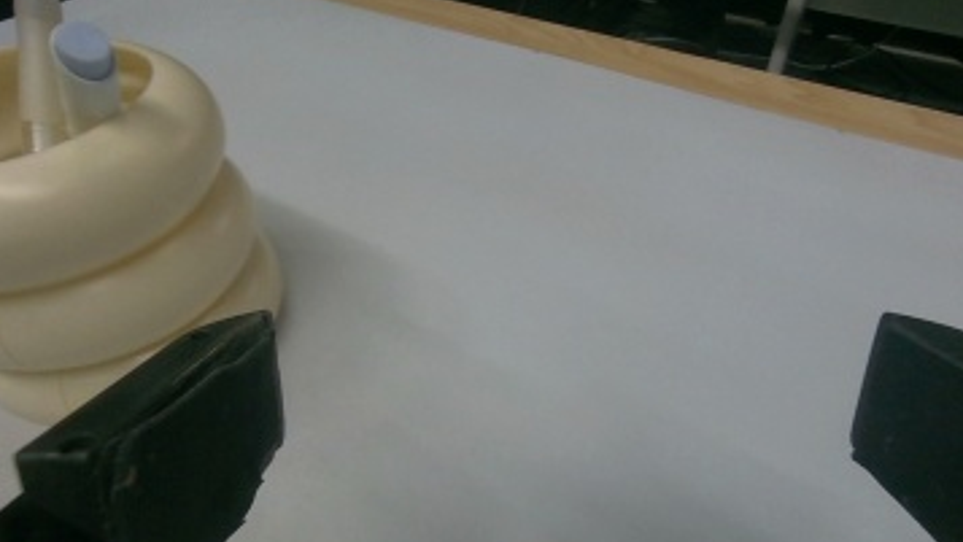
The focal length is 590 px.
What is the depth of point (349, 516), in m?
0.178
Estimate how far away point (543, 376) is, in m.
0.214
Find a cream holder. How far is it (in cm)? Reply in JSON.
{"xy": [103, 252], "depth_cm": 15.4}
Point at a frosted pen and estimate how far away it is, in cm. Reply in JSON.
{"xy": [84, 63], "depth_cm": 13.4}
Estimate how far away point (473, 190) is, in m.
0.294
